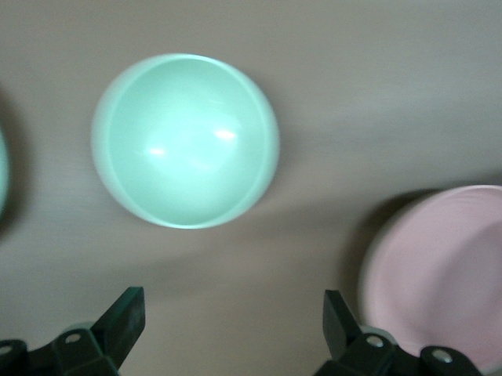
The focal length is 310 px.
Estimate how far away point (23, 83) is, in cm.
27.0
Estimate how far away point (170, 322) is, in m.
0.301
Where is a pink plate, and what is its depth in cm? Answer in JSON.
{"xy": [448, 274], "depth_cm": 30.7}
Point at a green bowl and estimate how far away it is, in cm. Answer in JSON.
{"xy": [187, 141], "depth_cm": 27.4}
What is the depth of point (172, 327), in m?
0.302
